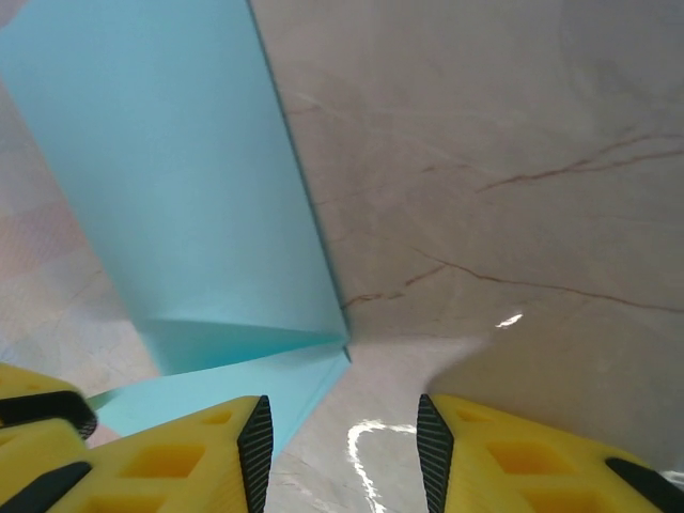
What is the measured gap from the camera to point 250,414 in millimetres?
79

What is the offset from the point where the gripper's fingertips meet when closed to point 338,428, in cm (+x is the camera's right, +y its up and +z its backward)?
(-0.1, -1.2, -2.3)

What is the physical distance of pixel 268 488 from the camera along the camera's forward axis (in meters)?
0.159

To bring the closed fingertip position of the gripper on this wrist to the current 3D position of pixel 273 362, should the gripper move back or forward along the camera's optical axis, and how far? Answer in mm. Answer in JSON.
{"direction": "forward", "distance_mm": 25}

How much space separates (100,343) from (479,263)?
0.599 ft

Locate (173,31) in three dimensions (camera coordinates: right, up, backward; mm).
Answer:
(-34, 47, -86)

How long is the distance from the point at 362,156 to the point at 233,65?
3.2 cm

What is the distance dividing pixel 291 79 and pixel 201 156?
0.110ft

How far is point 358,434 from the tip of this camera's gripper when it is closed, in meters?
0.024

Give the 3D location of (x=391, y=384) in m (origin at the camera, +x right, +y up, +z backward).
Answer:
(0.013, -0.029, -0.097)

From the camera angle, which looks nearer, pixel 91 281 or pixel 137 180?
pixel 137 180

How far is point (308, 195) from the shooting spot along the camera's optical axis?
0.086 metres

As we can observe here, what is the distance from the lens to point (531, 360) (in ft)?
0.244

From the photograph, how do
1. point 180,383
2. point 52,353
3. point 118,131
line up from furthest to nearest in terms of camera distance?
point 52,353 → point 180,383 → point 118,131

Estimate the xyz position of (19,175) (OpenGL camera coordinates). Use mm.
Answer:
(-122, 32, -160)

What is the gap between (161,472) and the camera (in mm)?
70

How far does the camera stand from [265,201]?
0.093 m

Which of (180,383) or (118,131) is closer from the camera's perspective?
(118,131)

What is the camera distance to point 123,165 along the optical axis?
4.63 inches

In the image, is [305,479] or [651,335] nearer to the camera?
[651,335]

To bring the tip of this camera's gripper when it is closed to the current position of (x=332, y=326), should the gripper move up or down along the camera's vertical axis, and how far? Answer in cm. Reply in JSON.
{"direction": "up", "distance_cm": 1.9}

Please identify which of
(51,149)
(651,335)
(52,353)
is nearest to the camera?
(651,335)

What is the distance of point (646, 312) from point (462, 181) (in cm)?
3.3

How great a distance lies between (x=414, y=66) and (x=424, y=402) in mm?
62

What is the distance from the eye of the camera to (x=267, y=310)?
11.0 cm

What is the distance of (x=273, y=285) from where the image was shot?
0.343 ft

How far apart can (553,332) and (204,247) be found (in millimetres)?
85
